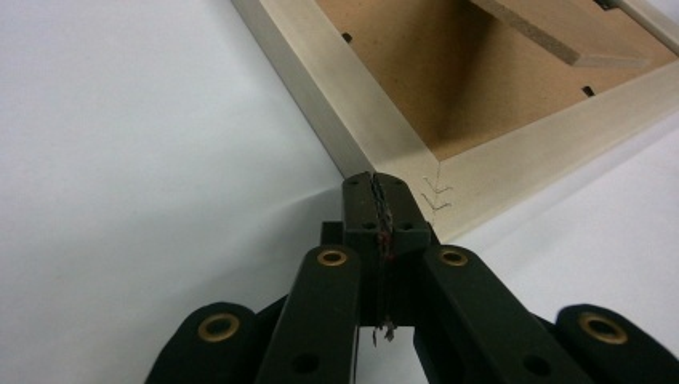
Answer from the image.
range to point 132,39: 15 cm
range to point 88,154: 12 cm
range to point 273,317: 7 cm
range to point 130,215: 11 cm
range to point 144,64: 14 cm
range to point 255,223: 12 cm
